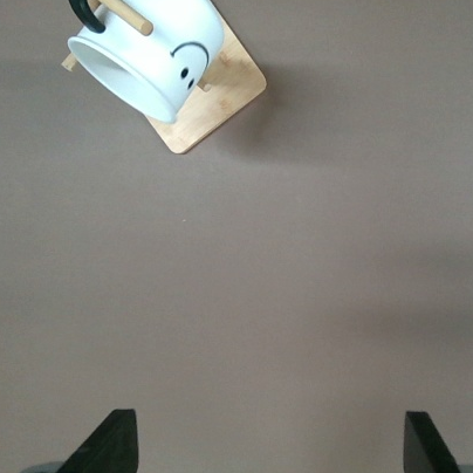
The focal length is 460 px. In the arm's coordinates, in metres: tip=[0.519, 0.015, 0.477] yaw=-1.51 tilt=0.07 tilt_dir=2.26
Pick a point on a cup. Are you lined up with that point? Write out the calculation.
Cup: pixel (153, 70)
Going straight down, the gripper lands at: (311, 263)
Gap right in the image ~ -0.104 m
Gap up in the image ~ 0.185 m
Image right, in the arm's axes = (cos(yaw), sin(yaw)) = (cos(-1.51), sin(-1.51)) = (0.061, -0.998)
Image up, in the arm's axes = (-sin(yaw), cos(yaw)) = (0.998, 0.061)
Move = gap right * image right + gap up * image up = -0.104 * (0.061, -0.998) + 0.185 * (0.998, 0.061) = (0.178, 0.115) m
Goal = tip + move = (0.519, 0.015) + (0.178, 0.115) = (0.697, 0.130) m
Distance to move = sqrt(0.178**2 + 0.115**2) = 0.212 m
Lined up (within 0.02 m)? 0.212 >= 0.02, so no
